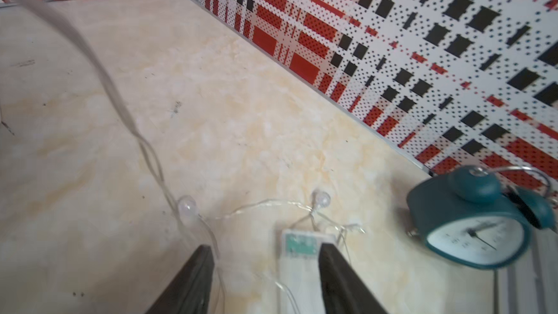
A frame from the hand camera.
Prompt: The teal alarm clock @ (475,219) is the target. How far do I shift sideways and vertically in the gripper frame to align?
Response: Right by 19.1cm, down by 6.4cm.

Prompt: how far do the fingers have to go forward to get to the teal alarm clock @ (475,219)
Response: About 7.8cm.

